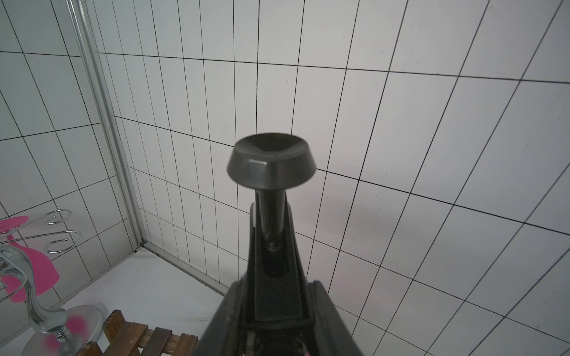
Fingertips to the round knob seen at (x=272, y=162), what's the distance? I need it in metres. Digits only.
0.061
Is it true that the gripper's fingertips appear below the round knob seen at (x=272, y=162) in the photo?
yes
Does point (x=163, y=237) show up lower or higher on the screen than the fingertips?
higher
